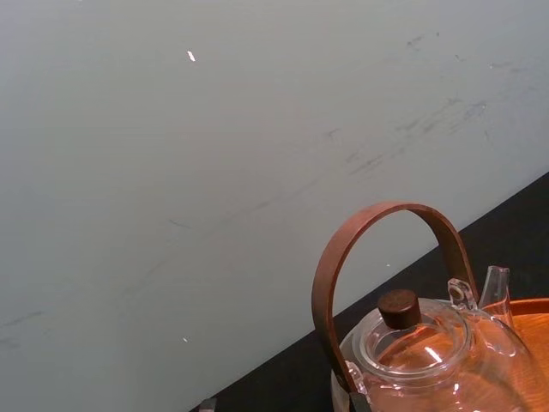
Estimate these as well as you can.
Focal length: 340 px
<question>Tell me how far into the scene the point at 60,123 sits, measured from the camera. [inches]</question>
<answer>13.6 in</answer>
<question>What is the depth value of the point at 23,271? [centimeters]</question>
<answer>36.1 cm</answer>
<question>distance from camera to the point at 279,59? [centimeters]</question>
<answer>39.0 cm</answer>
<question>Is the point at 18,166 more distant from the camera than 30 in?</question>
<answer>no</answer>
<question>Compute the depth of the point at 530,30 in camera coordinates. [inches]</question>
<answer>18.9 in</answer>
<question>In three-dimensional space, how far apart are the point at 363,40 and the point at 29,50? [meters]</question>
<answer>0.360 m</answer>
